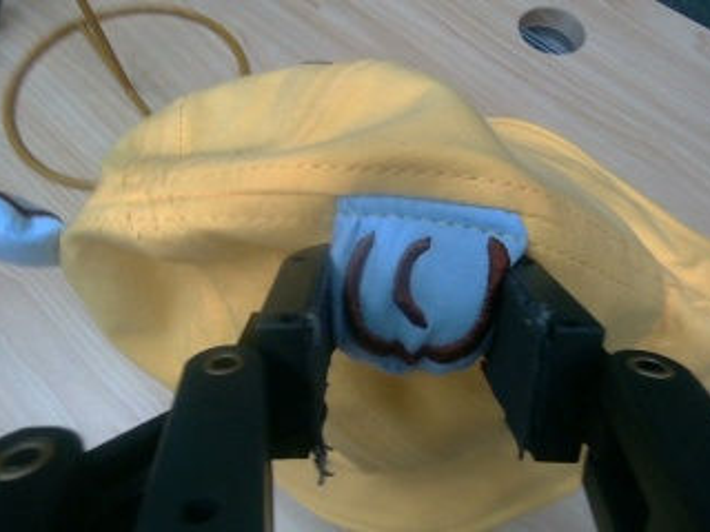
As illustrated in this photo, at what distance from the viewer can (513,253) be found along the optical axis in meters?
0.093

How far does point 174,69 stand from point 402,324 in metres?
0.311

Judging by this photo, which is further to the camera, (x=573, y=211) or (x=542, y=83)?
(x=542, y=83)

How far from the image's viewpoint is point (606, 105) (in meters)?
0.326

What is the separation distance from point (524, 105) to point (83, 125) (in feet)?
0.954

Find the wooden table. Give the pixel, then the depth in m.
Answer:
[688, 142], 0.315 m

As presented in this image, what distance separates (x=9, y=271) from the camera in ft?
0.878

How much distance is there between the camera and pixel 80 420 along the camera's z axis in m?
0.238

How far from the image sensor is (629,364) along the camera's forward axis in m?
0.069

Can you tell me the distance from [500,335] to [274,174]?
0.188ft

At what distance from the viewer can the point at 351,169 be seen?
98 millimetres

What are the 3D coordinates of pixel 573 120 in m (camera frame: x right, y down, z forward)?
(0.146, -0.097, 0.320)

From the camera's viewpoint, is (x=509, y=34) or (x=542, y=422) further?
(x=509, y=34)

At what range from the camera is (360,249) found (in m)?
0.092

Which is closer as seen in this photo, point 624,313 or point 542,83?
point 624,313

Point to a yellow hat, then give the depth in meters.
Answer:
(356, 167), 0.098 meters

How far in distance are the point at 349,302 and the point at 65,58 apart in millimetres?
345

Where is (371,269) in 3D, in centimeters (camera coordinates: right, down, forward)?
(0.3, 0.1, 9.1)

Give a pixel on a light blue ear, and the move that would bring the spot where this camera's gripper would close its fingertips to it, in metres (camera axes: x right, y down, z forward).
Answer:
(422, 284), offset (0.003, -0.003, -0.021)

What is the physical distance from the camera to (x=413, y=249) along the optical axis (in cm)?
9.1
